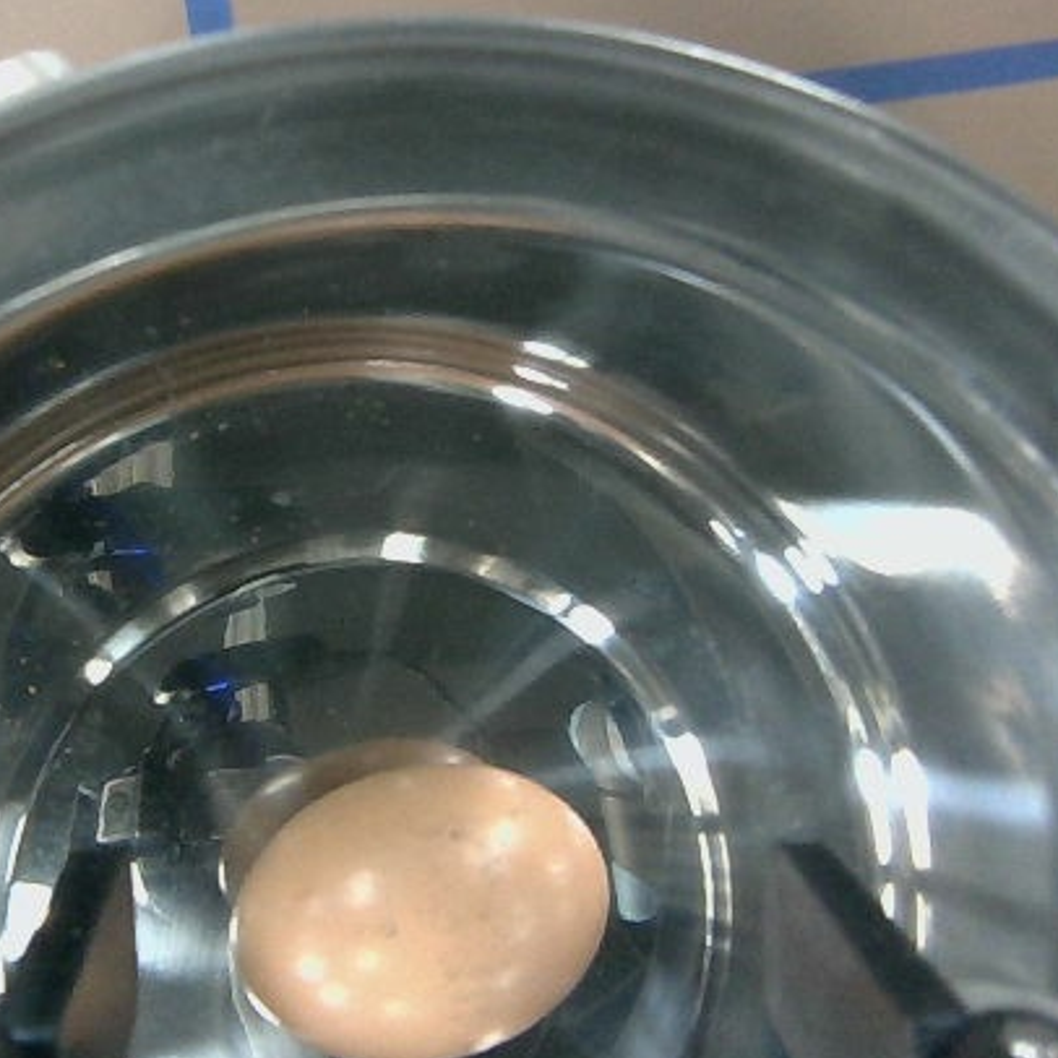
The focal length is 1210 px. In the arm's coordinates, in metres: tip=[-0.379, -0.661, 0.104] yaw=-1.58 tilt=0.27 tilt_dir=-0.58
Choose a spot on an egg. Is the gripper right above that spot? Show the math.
Egg: pixel (423, 913)
Spot straight below the gripper: (409, 851)
Gap right in the image: about 0.002 m
Gap up in the image: about -0.009 m
Image right, in the arm's axes = (cos(yaw), sin(yaw)) = (cos(-1.58), sin(-1.58)) = (-0.009, -1.000)
Image up, in the arm's axes = (-sin(yaw), cos(yaw)) = (1.000, -0.009)
Move = gap right * image right + gap up * image up = 0.002 * (-0.009, -1.000) + (-0.009) * (1.000, -0.009) = (-0.009, -0.002) m
Target = tip + move = (-0.379, -0.661) + (-0.009, -0.002) = (-0.388, -0.663) m
Distance to move = sqrt((-0.009)^2 + (-0.002)^2) = 0.009 m
Lined up (within 0.02 m)? 0.009 < 0.02, so yes
